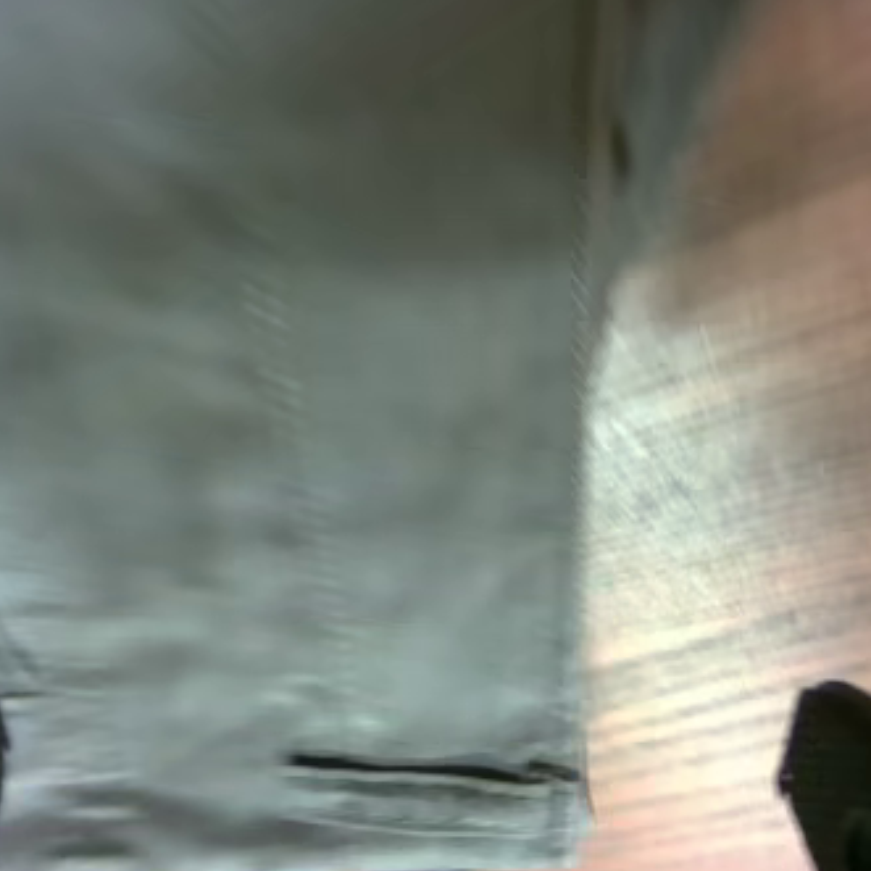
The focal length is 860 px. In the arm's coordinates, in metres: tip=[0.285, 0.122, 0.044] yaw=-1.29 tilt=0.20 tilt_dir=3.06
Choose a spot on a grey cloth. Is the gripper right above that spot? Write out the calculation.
Grey cloth: at (135, 230)
Where the gripper would land: (420, 435)
Offset right in the picture ≈ -0.042 m
Offset up in the picture ≈ 0.034 m
Picture right, in the arm's axes = (cos(yaw), sin(yaw)) = (cos(-1.29), sin(-1.29)) = (0.277, -0.961)
Picture up, in the arm's axes = (-sin(yaw), cos(yaw)) = (0.961, 0.277)
Move = offset right · picture right + offset up · picture up = -0.042 · (0.277, -0.961) + 0.034 · (0.961, 0.277) = (0.021, 0.050) m
New position = tip + move = (0.285, 0.122) + (0.021, 0.050) = (0.306, 0.172) m
Distance to move = √(0.021² + 0.050²) = 0.054 m
Lined up (within 0.02 m)? 0.054 ≥ 0.02, so no
